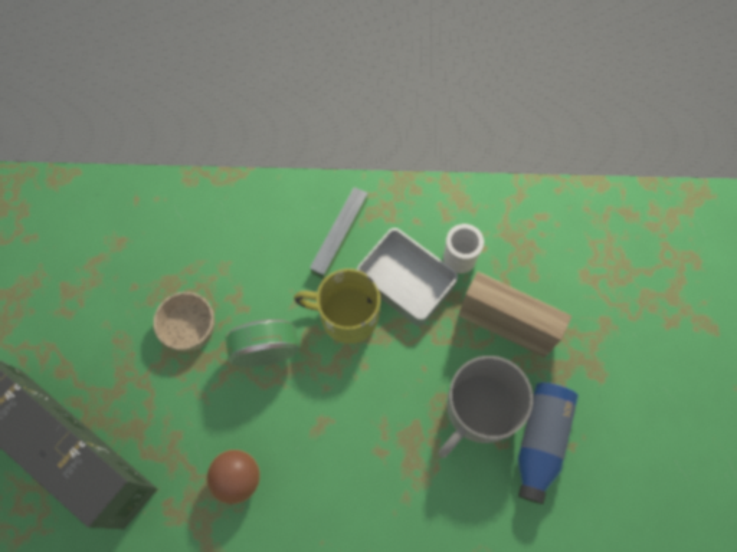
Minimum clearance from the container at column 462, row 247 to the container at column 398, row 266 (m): 0.009 meters
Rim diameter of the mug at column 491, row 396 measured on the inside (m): 0.089 meters
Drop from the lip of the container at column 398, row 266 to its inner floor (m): 0.032 meters
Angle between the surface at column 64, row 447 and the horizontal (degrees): 0°
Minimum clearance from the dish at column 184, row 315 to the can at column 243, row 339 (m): 0.027 meters
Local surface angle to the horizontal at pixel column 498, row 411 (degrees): 0°
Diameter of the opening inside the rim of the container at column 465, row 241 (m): 0.036 meters
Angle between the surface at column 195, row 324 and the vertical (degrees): 90°
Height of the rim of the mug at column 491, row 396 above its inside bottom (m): 0.075 meters
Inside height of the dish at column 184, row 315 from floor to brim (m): 0.029 meters
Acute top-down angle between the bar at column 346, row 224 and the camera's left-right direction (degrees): 64°
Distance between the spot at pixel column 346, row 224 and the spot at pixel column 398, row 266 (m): 0.087 meters
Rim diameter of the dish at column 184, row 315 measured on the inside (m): 0.068 meters
